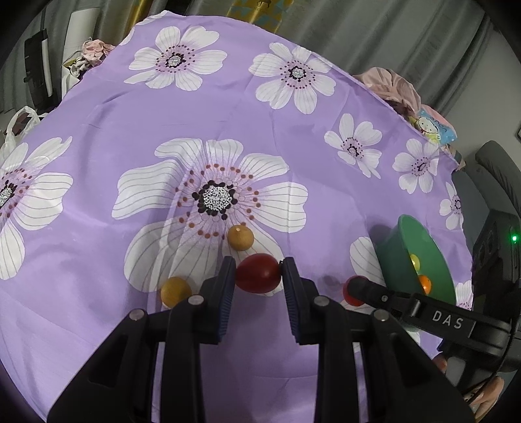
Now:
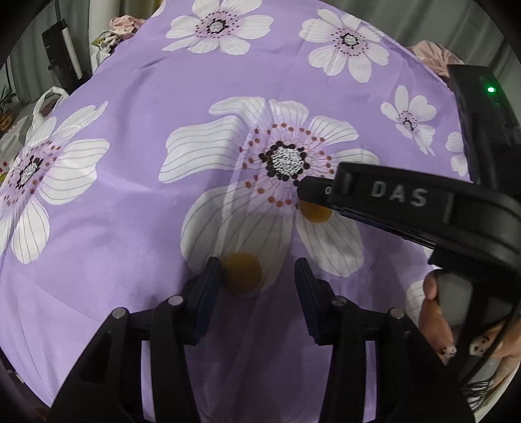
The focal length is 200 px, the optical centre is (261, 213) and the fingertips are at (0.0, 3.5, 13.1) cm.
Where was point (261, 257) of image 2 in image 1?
[190, 280]
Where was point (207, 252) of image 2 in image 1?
[145, 276]
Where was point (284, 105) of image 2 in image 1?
[220, 145]
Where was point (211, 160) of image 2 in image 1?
[151, 201]
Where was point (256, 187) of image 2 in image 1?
[188, 222]
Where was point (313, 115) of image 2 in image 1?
[245, 154]
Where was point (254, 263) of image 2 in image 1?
[185, 285]
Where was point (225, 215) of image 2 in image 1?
[162, 245]
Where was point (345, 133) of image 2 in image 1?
[275, 169]
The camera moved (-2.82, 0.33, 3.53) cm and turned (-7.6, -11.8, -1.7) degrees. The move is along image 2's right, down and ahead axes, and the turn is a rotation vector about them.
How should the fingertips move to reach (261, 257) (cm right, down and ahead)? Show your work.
Match in image 1: (190, 280)
Lens distortion: too large to triangulate
Estimated depth ≈ 14.2 cm
Right of the camera = (x − centre x) × depth ÷ focal length = (261 − 261) × 14.2 ÷ 200 = 0.0 cm
Down from the camera = (y − centre y) × depth ÷ focal length = (257 − 213) × 14.2 ÷ 200 = 3.1 cm
From the fingertips = (right, down, depth) − fingertips = (0.0, 3.1, 14.2) − (0.0, 3.5, 13.1) = (0.0, -0.4, 1.1) cm
Between the fingers? maybe
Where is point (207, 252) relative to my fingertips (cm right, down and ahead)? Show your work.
Match in image 1: (145, 276)
Lens distortion: too large to triangulate
Estimated depth ≈ 11.6 cm
Right of the camera ≈ -3.2 cm
Down from the camera ≈ 2.4 cm
From the fingertips = (right, down, depth) − fingertips = (-3.2, 2.4, 11.6) − (0.0, 3.5, 13.1) = (-3.2, -1.1, -1.5) cm
Between the fingers? maybe
